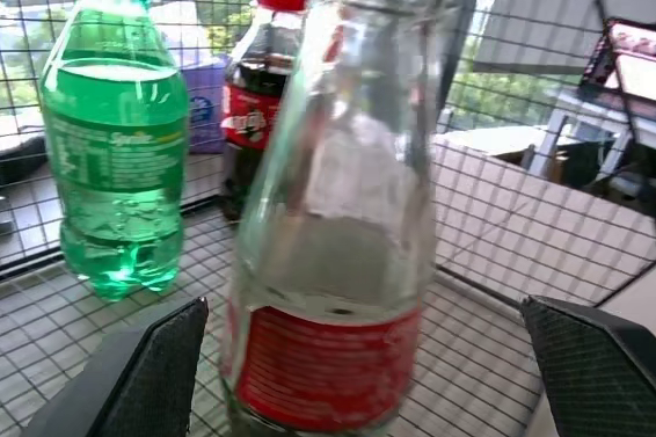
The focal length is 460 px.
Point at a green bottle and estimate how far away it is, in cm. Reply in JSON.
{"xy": [114, 151], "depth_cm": 19.5}
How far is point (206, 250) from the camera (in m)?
0.288
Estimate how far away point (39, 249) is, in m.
0.260
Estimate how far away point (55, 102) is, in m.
0.189
